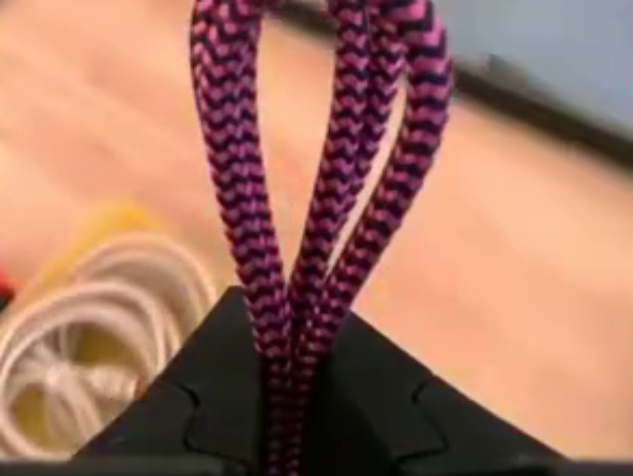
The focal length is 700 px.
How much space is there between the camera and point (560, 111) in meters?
0.544

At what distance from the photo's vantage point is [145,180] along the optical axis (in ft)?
1.923

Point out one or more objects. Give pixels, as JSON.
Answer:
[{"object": "pink-and-black braided cable", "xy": [314, 115]}]

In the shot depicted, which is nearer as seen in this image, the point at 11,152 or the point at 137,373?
the point at 137,373

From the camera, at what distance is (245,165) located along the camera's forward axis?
7.6 cm

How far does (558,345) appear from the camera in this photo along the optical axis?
489 mm

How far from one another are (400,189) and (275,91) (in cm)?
54.2

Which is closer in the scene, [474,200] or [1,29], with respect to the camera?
[474,200]

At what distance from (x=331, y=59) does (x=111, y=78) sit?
20.9 centimetres

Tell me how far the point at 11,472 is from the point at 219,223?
0.531m

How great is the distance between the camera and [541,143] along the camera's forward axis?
551mm

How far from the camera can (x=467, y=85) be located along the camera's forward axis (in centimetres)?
57.2

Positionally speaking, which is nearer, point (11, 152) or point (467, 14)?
point (11, 152)

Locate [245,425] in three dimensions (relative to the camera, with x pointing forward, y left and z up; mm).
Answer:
(66, 7, -17)

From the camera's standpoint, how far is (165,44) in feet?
2.128

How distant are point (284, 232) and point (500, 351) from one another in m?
0.175

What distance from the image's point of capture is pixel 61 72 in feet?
2.142

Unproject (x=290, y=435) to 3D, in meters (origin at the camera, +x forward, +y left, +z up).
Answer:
(0.092, 0.004, -0.025)
